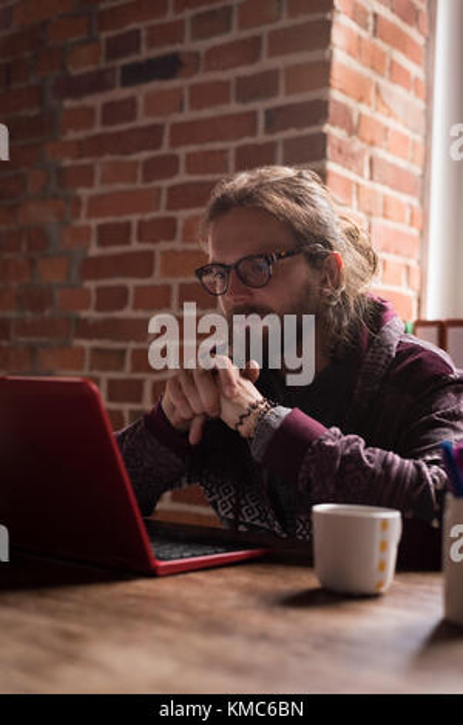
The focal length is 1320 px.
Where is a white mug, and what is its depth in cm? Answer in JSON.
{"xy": [355, 546], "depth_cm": 135.8}
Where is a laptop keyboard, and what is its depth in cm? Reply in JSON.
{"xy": [185, 543], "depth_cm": 152.7}
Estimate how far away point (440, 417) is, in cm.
175.3
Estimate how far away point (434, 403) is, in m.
1.783
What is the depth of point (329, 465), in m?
1.610
